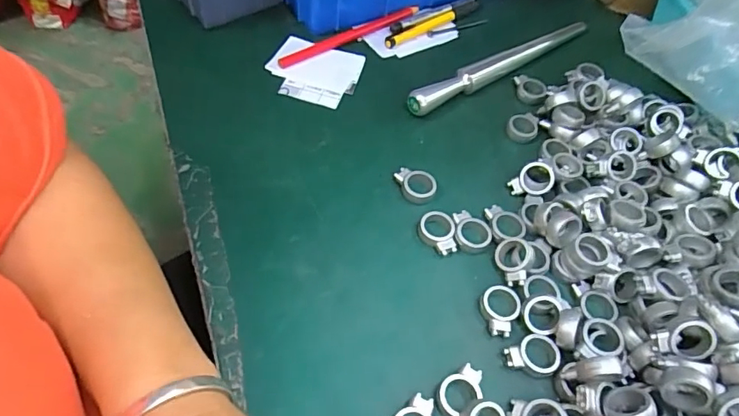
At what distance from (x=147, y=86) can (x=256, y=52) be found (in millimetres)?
1186

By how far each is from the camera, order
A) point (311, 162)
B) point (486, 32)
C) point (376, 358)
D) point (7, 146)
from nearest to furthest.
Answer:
1. point (7, 146)
2. point (376, 358)
3. point (311, 162)
4. point (486, 32)

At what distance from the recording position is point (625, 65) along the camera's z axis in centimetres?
54.2

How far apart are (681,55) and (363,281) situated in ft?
1.032

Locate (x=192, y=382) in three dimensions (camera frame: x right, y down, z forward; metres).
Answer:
(-0.079, 0.078, 0.220)

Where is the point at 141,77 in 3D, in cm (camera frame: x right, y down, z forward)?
(-69.8, -39.8, 150.4)

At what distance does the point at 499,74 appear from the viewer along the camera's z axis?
461 millimetres

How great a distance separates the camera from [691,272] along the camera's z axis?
0.337 metres

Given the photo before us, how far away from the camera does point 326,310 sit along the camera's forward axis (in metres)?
0.323

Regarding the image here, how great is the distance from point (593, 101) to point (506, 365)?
25.9cm

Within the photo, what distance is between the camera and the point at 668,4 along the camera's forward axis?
1.560 ft

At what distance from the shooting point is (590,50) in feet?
1.726

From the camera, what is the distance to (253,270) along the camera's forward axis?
332 mm

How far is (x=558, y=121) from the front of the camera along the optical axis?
41.9 cm

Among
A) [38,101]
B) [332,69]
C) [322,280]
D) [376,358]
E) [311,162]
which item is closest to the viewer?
[38,101]

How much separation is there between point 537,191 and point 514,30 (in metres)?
0.236

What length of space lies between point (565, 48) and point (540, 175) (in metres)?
0.185

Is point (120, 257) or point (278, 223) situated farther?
point (278, 223)

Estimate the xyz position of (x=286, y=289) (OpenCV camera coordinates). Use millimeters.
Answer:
(-56, 55, 328)

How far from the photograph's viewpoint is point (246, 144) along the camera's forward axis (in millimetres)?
395

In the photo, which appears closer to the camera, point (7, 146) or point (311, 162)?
point (7, 146)

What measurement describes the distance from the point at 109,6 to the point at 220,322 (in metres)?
1.697

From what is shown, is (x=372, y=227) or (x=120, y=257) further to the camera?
(x=372, y=227)
